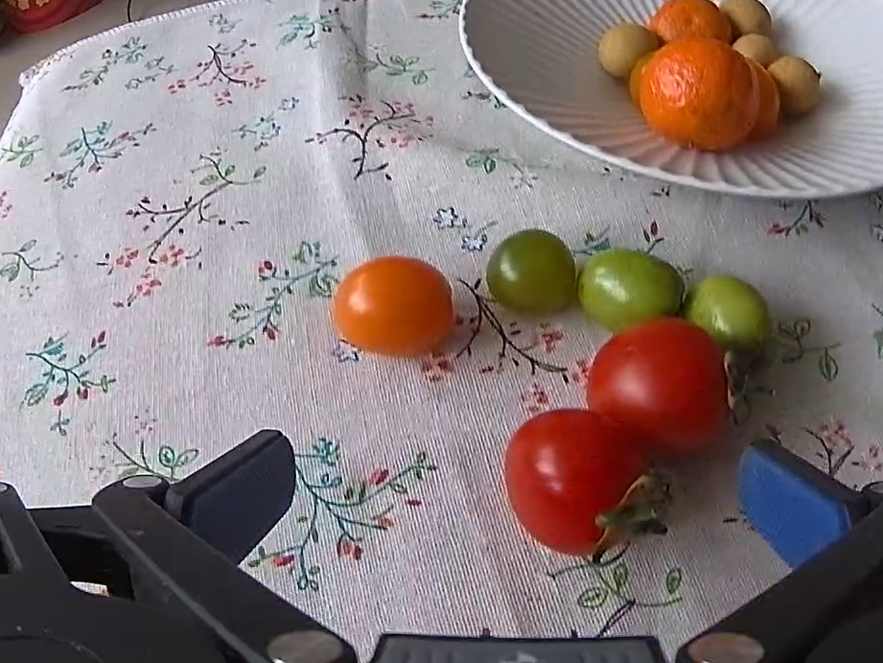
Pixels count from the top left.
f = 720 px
Q: Under the convention that brightness falls off with distance from the lens in a depth image, which object shows up more dimly, the red tomato seen at column 659, row 376 or the tan round fruit seen at column 626, row 43?
A: the tan round fruit
Q: If the robot finishes with the tan round fruit seen at column 626, row 43 and moves on to the orange tomato seen at column 392, row 307, is its sideways motion in the image to the right or left?
A: left
Q: To drag the red tomato seen at column 659, row 376 away from the orange tomato seen at column 392, row 307, should I pull it rightward in the picture?
A: yes
